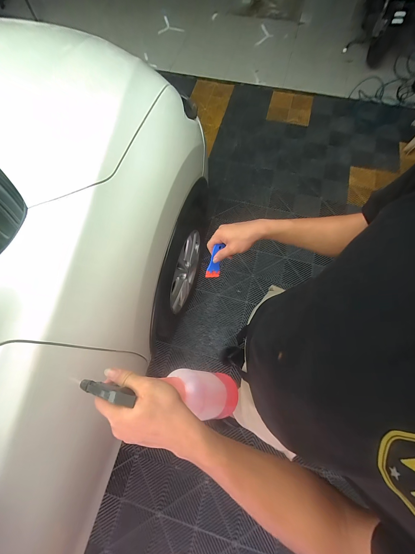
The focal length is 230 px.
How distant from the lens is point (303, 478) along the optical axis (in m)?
0.293

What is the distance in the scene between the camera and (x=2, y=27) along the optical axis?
0.929 m

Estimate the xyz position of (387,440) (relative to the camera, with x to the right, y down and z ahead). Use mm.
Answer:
(137, 125, 173)

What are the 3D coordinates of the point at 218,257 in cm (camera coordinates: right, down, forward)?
(2.8, -4.7, 55.5)

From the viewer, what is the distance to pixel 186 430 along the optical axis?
0.941ft

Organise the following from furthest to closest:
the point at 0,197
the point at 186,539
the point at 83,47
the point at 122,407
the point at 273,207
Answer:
the point at 273,207 → the point at 186,539 → the point at 83,47 → the point at 0,197 → the point at 122,407

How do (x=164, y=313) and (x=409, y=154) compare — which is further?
(x=409, y=154)

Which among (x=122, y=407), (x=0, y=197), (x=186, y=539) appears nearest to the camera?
(x=122, y=407)

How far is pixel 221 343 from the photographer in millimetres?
1430

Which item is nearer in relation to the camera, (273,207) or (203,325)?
(203,325)

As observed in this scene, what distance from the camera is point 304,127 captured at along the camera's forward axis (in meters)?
2.052

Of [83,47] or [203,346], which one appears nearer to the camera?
[83,47]

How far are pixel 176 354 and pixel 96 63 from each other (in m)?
1.507

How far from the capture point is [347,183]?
187.9cm

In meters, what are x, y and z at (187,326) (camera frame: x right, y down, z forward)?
(-0.128, 0.321, 1.465)

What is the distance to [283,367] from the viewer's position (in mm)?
311

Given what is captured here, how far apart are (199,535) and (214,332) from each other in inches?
38.38

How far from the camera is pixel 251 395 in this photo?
59.0 centimetres

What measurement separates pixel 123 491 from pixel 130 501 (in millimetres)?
55

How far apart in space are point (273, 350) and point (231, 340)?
111.9cm

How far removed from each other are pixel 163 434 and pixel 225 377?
234 millimetres

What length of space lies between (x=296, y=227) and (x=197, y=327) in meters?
1.100

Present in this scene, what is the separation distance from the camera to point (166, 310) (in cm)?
146.1
